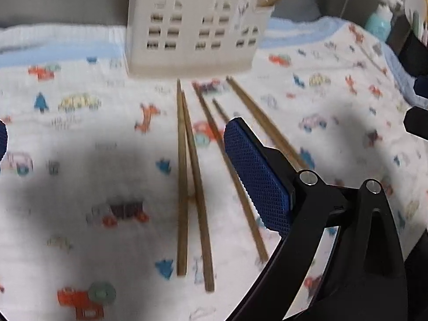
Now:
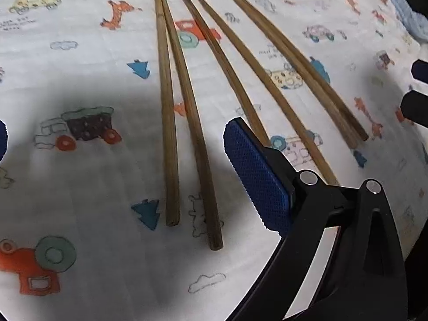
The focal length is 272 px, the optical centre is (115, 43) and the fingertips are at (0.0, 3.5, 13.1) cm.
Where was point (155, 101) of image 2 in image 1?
[174, 192]
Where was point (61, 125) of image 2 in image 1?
[106, 209]
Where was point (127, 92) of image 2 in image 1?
[153, 185]
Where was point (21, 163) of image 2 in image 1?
[77, 233]
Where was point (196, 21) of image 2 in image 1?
[209, 123]
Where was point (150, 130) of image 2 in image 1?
[169, 213]
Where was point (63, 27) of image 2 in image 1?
[104, 129]
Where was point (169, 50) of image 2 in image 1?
[187, 150]
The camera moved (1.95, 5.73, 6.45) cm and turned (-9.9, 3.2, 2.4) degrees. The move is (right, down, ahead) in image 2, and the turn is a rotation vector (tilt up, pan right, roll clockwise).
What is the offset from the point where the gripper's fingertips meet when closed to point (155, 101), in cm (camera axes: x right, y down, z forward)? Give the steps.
Same point in image 1: (174, 192)
Lens distortion: too large to triangulate
Estimated depth ≈ 18.2 cm
Right of the camera ≈ 2.8 cm
Down from the camera ≈ 4.0 cm
Offset = (right, down, depth) - fingertips = (2.8, 4.0, 18.2) - (0.0, 3.5, 13.1) = (2.8, 0.5, 5.1) cm
Would closing now pinch that exact spot? no
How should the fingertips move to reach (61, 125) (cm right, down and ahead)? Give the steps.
Same point in image 1: (106, 209)
Lens distortion: large, but it has little effect on this depth
Without the rotation = (106, 209) rotated by (9.9, -3.2, -2.4) degrees = (98, 151)
Disparity in x = 98 - 61 = 37 px
Pixels from centre = 98 - 115 = -17 px
Depth = (focal length · move right - pixels from centre · move ahead) / disparity = (272 · 1.95 - (-17) · 6.45) / 37 = (530.4 - (-109.65)) / 37 = 640.05 / 37 = 17.3 cm
Right of the camera ≈ -3.6 cm
Down from the camera ≈ 5.5 cm
Offset = (right, down, depth) - fingertips = (-3.6, 5.5, 17.3) - (0.0, 3.5, 13.1) = (-3.6, 2.0, 4.2) cm
Would closing now pinch that exact spot? no
